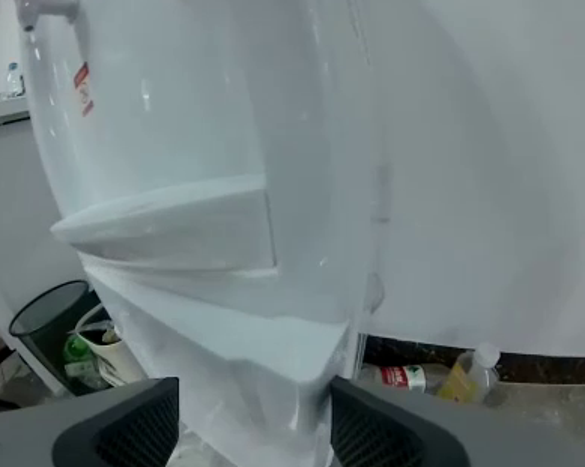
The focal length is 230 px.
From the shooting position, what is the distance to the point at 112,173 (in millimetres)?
144

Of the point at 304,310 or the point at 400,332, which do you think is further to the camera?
the point at 400,332

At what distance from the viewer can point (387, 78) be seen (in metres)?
0.27

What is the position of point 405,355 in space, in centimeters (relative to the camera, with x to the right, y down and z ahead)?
(24.5, 24.5, 42.2)

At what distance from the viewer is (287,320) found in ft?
0.30

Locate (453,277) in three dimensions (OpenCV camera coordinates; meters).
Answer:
(0.258, 0.062, 0.330)

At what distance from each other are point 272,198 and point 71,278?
74.1 cm

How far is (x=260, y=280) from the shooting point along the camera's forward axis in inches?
3.49

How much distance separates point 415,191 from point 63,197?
428 mm

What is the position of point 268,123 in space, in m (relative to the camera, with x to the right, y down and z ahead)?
(-0.007, -0.037, 0.073)

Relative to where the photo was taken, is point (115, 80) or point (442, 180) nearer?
point (115, 80)

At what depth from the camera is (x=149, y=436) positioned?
0.05 metres

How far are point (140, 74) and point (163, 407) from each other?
169 millimetres

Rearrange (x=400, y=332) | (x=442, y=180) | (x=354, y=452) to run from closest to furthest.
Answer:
1. (x=354, y=452)
2. (x=442, y=180)
3. (x=400, y=332)

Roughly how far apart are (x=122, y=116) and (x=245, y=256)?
131 millimetres

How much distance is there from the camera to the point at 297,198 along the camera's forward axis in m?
0.08

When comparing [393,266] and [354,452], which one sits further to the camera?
[393,266]

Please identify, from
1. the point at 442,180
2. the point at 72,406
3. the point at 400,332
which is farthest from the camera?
the point at 400,332

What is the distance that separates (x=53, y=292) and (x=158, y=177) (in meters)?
0.67

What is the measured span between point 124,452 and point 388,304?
0.43 m

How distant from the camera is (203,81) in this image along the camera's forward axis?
91 millimetres

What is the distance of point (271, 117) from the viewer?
0.07 meters

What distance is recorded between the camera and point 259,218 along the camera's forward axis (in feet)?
0.30
